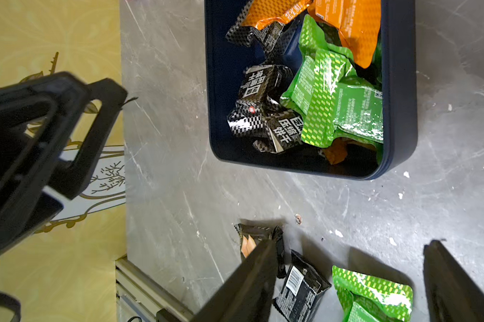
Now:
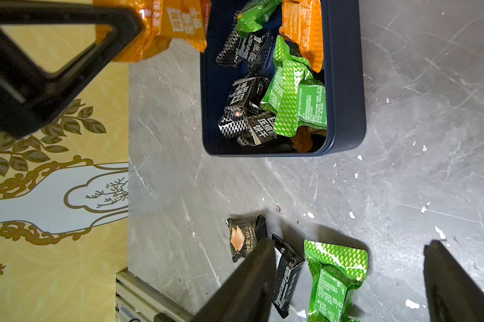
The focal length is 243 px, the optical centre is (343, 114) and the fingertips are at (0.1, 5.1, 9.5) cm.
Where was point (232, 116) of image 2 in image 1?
[245, 111]
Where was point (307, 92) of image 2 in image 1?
[349, 94]
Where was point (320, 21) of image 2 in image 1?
out of view
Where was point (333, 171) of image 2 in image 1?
[369, 187]
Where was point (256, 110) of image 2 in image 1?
[275, 107]
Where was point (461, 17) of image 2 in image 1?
out of view
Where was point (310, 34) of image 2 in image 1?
[354, 16]
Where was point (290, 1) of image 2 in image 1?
out of view
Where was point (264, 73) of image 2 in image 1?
[284, 60]
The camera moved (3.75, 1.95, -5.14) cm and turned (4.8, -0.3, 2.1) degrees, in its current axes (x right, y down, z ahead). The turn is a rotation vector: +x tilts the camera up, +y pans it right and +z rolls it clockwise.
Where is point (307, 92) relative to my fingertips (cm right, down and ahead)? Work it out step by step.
Match in image 1: (349, 94)
Lens distortion: small
Without the rotation = (349, 94) rotated by (-4.8, 0.3, -2.1) degrees = (350, 114)
Parallax in x = 350 - 307 = 43 px
Pixels from centre = 350 - 343 = 7 px
Depth = (focal length * move right - pixels from centre * move ahead) / parallax = (243 * 3.75 - 7 * (-5.14)) / 43 = (911.25 - (-35.98)) / 43 = 947.23 / 43 = 22.0 cm
Right of the camera = (x - centre x) * depth / focal length = (307 - 343) * 22.0 / 243 = -3.3 cm
Down from the camera = (y - centre y) * depth / focal length = (92 - 114) * 22.0 / 243 = -2.0 cm
From the fingertips = (right, down, depth) - fingertips = (-3.3, -2.0, 22.0) - (0.1, 5.1, 9.5) = (-3.4, -7.1, 12.5) cm
Between the fingers? no
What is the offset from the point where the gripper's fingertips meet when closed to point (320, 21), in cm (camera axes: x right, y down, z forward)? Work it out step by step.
Match in image 1: out of view, so can't triangulate
Depth ≈ 21.9 cm
Right of the camera ≈ -2.1 cm
Down from the camera ≈ -7.9 cm
From the fingertips = (right, down, depth) - fingertips = (-2.1, -7.9, 21.9) - (0.1, 5.1, 9.5) = (-2.2, -13.0, 12.4) cm
Between the fingers? no
